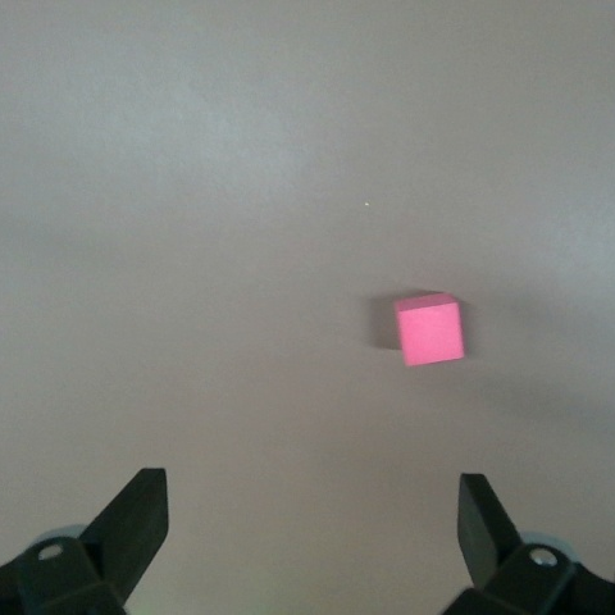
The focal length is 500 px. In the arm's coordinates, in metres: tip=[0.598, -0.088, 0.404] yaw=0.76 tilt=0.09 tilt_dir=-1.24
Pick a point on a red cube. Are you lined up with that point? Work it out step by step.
Red cube: at (431, 329)
Spot straight below the gripper: (348, 308)
Error right in the picture ≈ 0.087 m
Error up in the picture ≈ -0.015 m
Picture right, in the arm's axes = (cos(yaw), sin(yaw)) = (cos(0.76), sin(0.76)) = (0.725, 0.689)
Picture up, in the arm's axes = (-sin(yaw), cos(yaw)) = (-0.689, 0.725)
Move = error right × picture right + error up × picture up = 0.087 × (0.725, 0.689) + (-0.015) × (-0.689, 0.725) = (0.073, 0.049) m
Goal = tip + move = (0.598, -0.088) + (0.073, 0.049) = (0.671, -0.039) m
Length of the move = √(0.073² + 0.049²) = 0.088 m
Lined up (within 0.02 m)? 0.088 ≥ 0.02, so no
